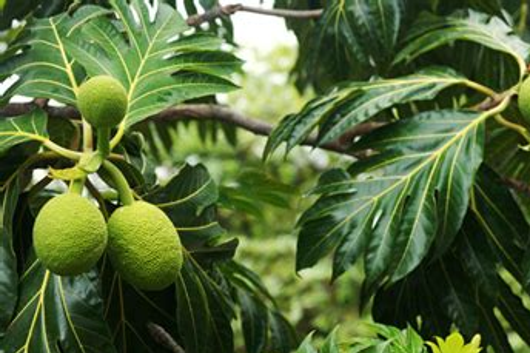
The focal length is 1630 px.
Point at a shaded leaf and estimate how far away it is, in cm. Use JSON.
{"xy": [358, 105], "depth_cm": 285.0}
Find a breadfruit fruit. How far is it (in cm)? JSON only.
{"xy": [144, 247], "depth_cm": 217.4}
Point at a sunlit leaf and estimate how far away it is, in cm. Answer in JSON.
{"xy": [467, 33], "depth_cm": 302.8}
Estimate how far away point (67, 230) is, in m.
2.119
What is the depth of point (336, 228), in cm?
278.7
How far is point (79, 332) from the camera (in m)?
2.375
